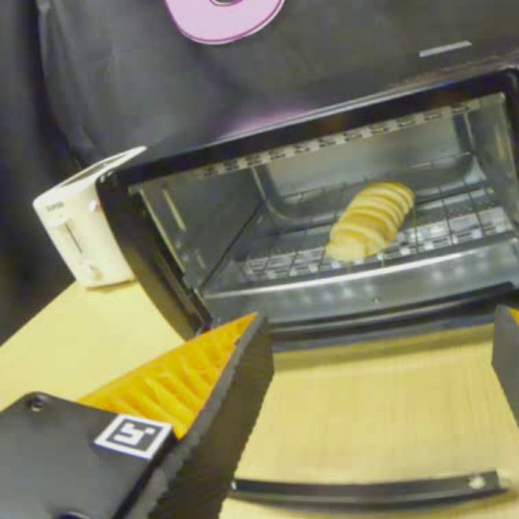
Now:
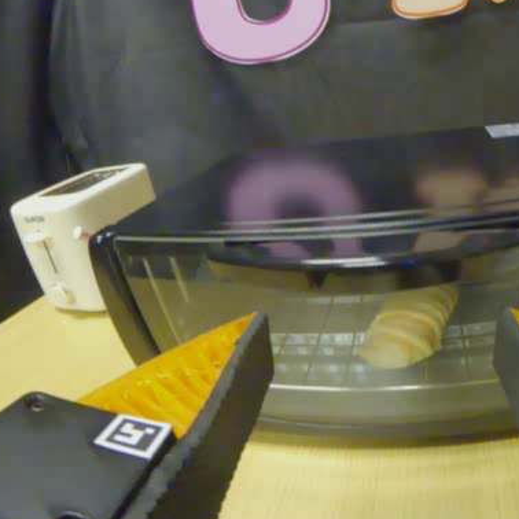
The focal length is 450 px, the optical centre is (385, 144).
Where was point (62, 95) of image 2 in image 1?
[63, 102]
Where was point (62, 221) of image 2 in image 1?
[79, 201]
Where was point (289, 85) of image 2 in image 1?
[264, 56]
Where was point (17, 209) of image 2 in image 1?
[38, 202]
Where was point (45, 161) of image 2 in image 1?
[58, 165]
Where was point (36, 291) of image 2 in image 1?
[68, 278]
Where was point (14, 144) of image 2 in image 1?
[26, 155]
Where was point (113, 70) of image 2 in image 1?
[105, 70]
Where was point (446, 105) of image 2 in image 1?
[408, 50]
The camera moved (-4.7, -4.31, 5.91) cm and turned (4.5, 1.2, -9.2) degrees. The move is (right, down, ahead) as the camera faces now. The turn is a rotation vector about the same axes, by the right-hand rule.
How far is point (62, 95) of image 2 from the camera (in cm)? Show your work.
In image 1: (63, 102)
Lens distortion: too large to triangulate
Depth by eye ≈ 74.4 cm
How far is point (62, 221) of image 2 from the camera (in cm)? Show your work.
In image 1: (79, 201)
Lens distortion: too large to triangulate
Depth by eye ≈ 39.1 cm
